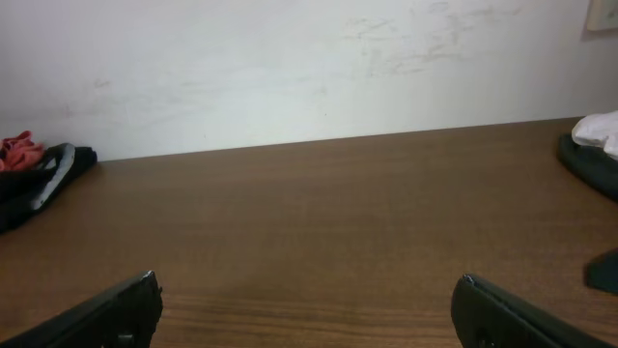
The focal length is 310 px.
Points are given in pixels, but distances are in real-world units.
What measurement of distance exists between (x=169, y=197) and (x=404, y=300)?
412mm

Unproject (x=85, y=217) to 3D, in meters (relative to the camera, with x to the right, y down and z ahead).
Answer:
(-0.372, 0.074, 0.523)

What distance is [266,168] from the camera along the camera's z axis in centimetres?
56.6

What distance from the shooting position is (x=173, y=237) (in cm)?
43.1

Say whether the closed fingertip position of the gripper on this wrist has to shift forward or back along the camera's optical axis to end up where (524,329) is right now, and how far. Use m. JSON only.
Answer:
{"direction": "back", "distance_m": 0.030}

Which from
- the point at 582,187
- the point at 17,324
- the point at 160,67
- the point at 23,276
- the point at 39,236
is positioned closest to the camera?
the point at 17,324

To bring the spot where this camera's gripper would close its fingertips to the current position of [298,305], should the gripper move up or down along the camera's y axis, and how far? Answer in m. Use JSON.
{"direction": "down", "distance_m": 0.092}

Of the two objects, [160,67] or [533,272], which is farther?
[160,67]

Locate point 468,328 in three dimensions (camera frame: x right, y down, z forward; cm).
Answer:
(4.5, 4.3, 8.6)

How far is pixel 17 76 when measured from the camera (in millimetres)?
668

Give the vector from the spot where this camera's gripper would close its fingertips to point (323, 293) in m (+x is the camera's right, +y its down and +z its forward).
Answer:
(0.017, 0.083, 0.212)

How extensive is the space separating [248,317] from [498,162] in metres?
0.403

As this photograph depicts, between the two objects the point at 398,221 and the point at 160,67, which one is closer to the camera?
the point at 398,221

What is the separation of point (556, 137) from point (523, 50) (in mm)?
150

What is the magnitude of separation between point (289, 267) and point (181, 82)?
45.9cm

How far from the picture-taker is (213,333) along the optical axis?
28.8cm

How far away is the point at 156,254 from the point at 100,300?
14.58 inches

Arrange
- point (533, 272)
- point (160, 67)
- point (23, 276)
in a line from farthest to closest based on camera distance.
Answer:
point (160, 67) → point (23, 276) → point (533, 272)

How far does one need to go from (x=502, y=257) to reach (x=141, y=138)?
27.86 inches

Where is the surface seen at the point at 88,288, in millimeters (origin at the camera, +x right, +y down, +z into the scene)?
(-259, 137, 368)

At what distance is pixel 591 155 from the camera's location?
16.04 inches

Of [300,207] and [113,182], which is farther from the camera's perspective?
[113,182]

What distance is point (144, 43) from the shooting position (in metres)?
0.592

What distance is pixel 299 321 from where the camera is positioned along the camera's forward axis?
11.19 inches

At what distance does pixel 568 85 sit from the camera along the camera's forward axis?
523 mm

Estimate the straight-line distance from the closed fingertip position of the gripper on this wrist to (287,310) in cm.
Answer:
22.3

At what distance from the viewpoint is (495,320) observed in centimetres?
7.5
